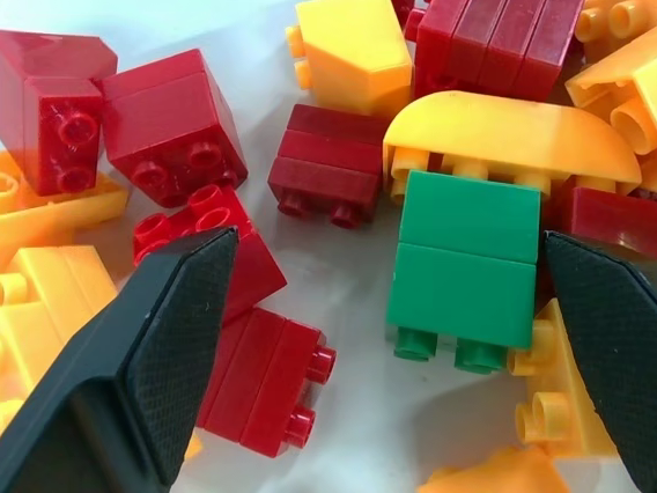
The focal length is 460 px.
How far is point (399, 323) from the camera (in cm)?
9.7
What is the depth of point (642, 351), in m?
0.07
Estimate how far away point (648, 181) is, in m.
0.10
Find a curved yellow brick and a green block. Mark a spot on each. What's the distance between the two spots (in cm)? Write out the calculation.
Curved yellow brick: pixel (507, 141), depth ≈ 10.6 cm
Green block: pixel (465, 259), depth ≈ 10.0 cm
Offset in the image plane ≈ 2.9 cm
Depth offset = 10.6 − 10.0 = 0.6 cm
Distance = √(offset in the image plane² + depth offset²) = √(2.9² + 0.6²) = 3.0 cm
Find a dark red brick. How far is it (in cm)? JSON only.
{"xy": [332, 163], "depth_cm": 12.1}
